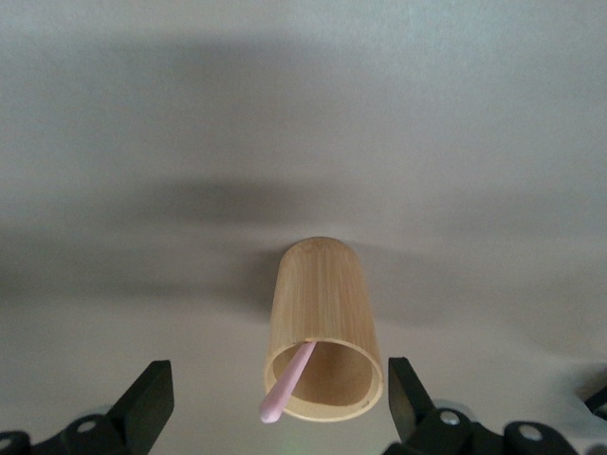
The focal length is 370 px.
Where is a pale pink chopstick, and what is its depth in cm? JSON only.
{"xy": [289, 385], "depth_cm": 21.3}
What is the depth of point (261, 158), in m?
0.296
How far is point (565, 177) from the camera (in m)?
0.295
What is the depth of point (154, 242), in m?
0.337
